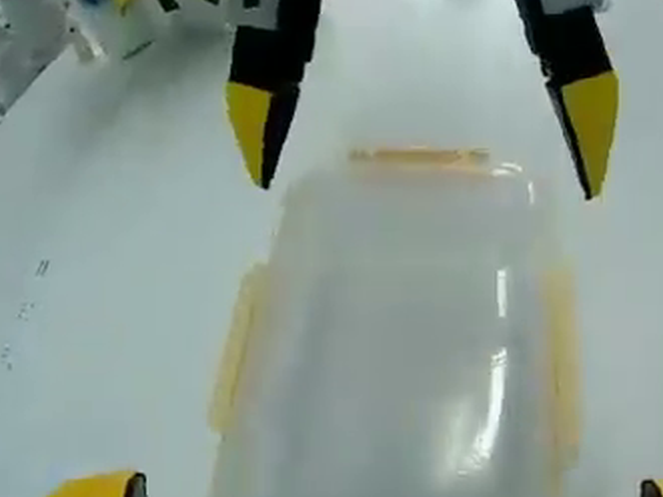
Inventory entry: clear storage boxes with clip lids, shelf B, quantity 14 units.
Q1. How far from the camera would you say the white table at [63, 331] is, in centimeters?
A1. 27.6

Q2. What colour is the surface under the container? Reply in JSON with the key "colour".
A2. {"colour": "white"}

Q3. Determine whether the spot at [481, 477] or the spot at [641, 159] is closer to the camera.
A3. spot at [481, 477]

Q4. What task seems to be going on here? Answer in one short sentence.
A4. A robot seems to be handling or about to handle a clear container.

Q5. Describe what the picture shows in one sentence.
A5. A clear plastic container with clips along its edges sits on a pale tabletop, with dark gripper fingers visible around it.

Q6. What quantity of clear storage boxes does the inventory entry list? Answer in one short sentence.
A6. The entry lists 14 units.

